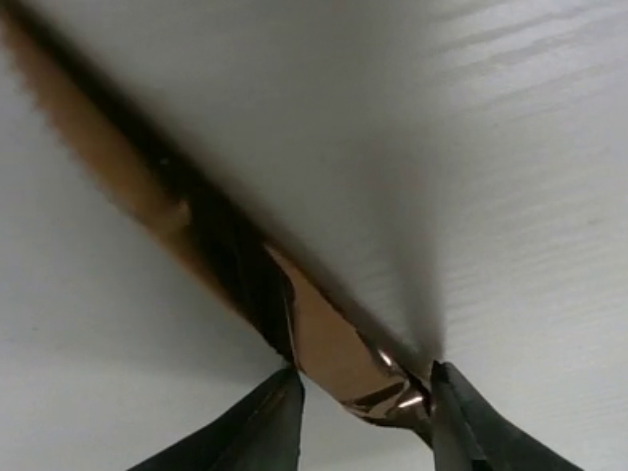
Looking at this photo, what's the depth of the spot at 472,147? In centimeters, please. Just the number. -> 10.9
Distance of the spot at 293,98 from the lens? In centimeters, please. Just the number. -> 10.2
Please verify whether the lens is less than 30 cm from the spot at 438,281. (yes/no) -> yes
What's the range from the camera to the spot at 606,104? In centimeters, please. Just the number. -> 10.4
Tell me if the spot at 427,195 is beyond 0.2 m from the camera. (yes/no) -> no
